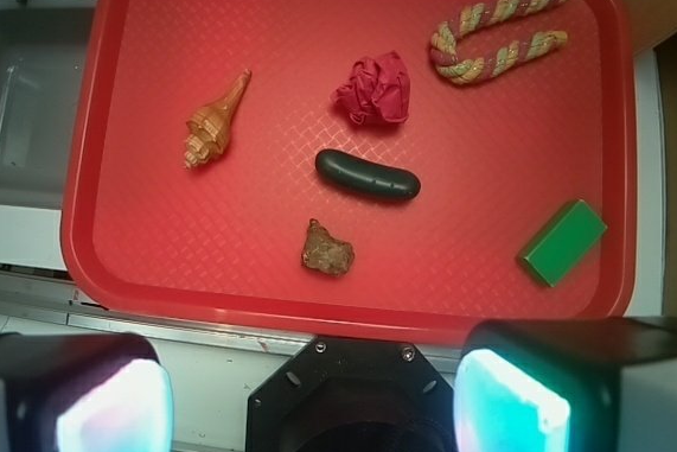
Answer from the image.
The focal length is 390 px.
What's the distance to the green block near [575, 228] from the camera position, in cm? about 26.9 cm
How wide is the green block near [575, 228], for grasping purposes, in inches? about 1.3 in
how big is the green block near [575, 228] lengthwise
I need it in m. about 0.064 m
